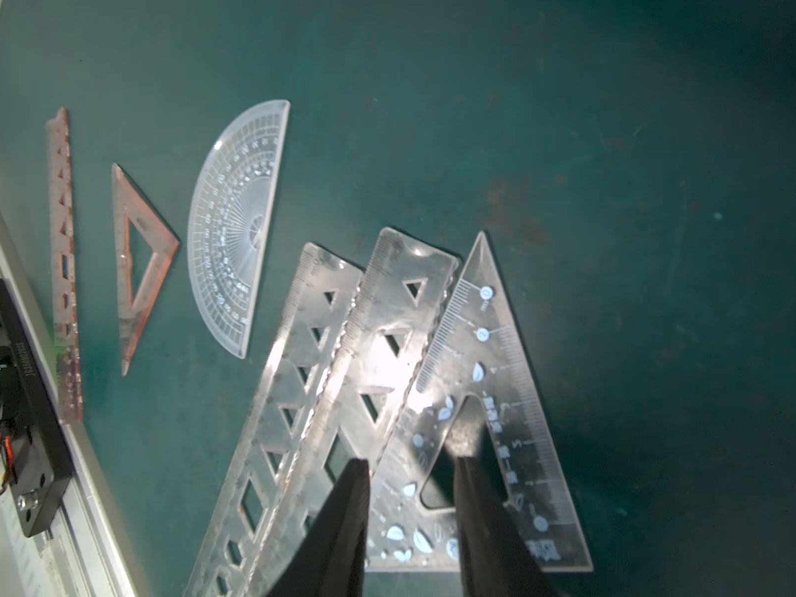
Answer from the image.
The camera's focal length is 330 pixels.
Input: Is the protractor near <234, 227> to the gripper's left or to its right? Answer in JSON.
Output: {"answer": "left"}
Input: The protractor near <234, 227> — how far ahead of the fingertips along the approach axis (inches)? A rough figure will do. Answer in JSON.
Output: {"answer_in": 4}
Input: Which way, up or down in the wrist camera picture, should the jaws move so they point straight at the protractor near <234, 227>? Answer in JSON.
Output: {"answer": "up"}
